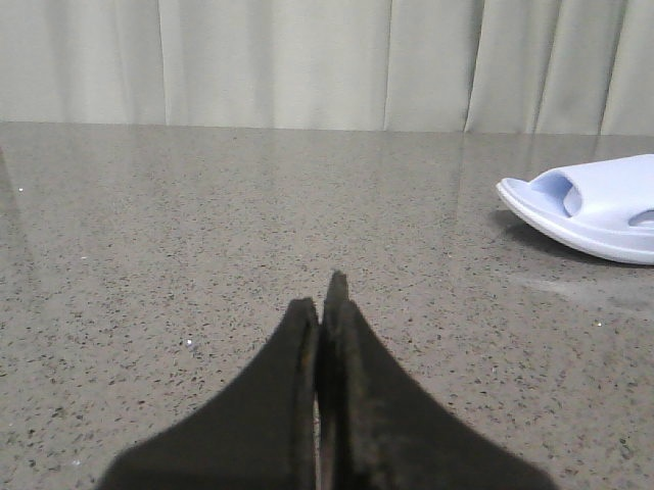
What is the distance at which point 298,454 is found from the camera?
64 mm

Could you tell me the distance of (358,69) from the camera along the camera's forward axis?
2.279 feet

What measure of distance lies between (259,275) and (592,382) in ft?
0.644

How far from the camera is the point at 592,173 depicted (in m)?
0.376

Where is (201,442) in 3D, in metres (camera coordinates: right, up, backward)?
(-0.015, -0.027, -0.062)

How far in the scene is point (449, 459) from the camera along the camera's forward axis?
0.197ft

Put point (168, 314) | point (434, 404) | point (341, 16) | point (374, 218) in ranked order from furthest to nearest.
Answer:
1. point (341, 16)
2. point (374, 218)
3. point (168, 314)
4. point (434, 404)

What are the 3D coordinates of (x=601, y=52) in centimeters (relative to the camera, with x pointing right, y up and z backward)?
(37.5, 23.3, -69.4)

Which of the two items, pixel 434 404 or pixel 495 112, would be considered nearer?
pixel 434 404

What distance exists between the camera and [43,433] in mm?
206

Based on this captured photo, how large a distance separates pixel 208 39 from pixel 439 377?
0.587m

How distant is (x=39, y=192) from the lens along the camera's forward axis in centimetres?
46.6

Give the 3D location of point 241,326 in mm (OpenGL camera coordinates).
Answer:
(-47, -57, -275)

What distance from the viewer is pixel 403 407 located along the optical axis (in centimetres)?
7.3

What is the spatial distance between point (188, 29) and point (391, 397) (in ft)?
2.269

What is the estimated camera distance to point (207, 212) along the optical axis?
0.427 metres

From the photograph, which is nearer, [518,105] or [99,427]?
[99,427]

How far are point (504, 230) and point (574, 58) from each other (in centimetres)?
41.8

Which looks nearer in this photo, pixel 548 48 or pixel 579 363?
pixel 579 363

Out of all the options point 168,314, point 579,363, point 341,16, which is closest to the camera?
point 579,363

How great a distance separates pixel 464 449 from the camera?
0.063 meters

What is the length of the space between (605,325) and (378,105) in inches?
19.32

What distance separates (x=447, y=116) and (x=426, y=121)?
29mm
